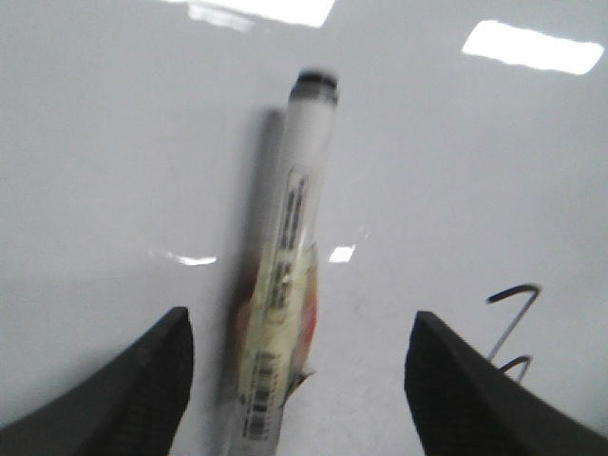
(1) So how far away from us is the point at (125,52) in this picture? In centimetres, please.
Solution: Its depth is about 13.1 cm.
(2) How far away does the marker at (294,218) sit from the point where this was shot? In centimetres, please.
Solution: 13.5 cm or so.
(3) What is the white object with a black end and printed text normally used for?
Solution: Writing or drawing
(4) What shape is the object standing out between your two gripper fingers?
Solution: A long, thin cylinder
(5) Estimate how far from the lens the point at (420,272) is. In centimetres, please.
Solution: Close to 19.6 cm.
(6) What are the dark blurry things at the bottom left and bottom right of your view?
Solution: Your gripper's fingers
(7) I'm checking: the point at (153,53) further than 7 cm from the camera?
Solution: yep
